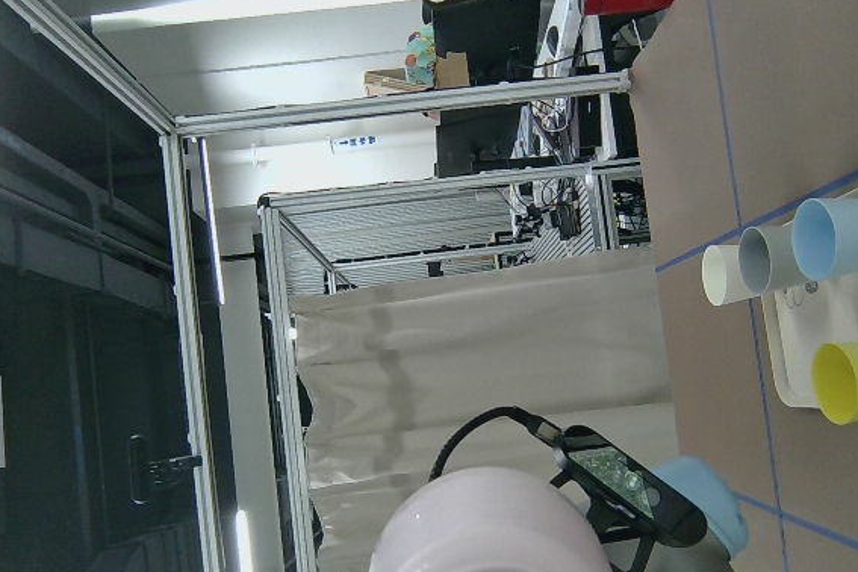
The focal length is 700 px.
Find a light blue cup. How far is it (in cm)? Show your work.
Location: (840, 235)
Opposite edges: (852, 198), (852, 271)
Size in the image = 271 - 198 = 73 px
Actual size ≈ 6.5 cm
Depth = focal length × actual size / size in the image = 700 × 6.5 / 73 = 62.3 cm
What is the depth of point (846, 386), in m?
0.657
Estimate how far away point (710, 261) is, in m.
0.909
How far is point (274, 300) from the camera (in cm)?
193.7
